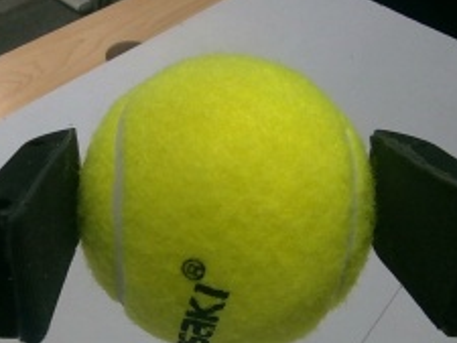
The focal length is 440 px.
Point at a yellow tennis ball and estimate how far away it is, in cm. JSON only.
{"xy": [226, 203], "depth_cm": 8.4}
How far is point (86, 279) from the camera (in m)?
0.262
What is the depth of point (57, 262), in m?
0.095
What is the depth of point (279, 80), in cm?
9.5
